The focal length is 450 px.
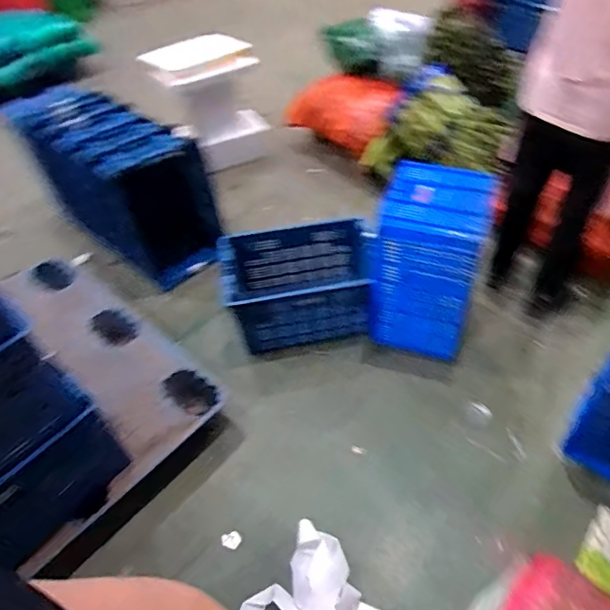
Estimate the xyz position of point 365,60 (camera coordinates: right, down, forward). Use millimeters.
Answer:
(334, -1291, 2416)

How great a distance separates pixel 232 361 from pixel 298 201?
128.3cm

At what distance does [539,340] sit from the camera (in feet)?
5.72

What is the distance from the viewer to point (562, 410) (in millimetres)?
1538

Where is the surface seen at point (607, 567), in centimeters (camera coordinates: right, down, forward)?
(86.8, 75.5, 118.5)

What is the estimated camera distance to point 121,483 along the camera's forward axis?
54.87 inches

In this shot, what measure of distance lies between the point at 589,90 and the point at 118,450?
173.9 centimetres

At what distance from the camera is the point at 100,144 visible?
2170mm

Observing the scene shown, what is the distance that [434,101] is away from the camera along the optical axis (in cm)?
204.1

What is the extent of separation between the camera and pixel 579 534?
125.1 cm

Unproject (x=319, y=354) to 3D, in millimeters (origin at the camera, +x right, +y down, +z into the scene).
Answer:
(66, 192, 1718)

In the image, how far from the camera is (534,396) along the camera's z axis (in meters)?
1.58

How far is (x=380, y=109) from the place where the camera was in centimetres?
251.0

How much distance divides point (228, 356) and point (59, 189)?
1389 mm

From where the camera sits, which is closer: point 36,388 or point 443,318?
point 36,388

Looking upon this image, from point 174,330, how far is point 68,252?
40.50 inches

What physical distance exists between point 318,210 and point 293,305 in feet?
3.78

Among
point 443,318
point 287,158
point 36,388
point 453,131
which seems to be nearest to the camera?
point 36,388

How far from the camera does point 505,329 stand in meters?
1.82

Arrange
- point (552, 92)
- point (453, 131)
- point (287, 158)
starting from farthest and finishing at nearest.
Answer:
point (287, 158) > point (453, 131) > point (552, 92)

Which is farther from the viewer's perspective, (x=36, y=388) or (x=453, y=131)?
(x=453, y=131)

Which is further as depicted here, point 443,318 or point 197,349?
point 197,349

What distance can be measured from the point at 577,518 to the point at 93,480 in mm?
1444
